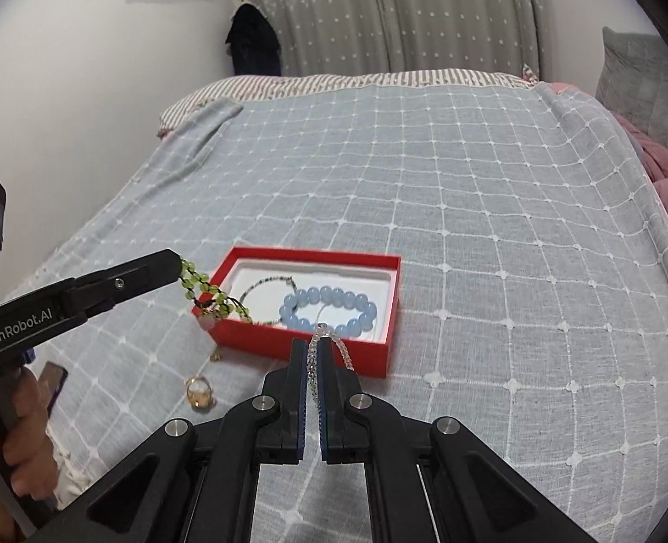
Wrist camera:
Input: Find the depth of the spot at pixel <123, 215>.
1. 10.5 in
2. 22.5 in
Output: 2
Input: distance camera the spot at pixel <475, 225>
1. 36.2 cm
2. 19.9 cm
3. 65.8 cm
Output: 1
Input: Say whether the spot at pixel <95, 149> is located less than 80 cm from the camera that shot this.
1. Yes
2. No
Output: 2
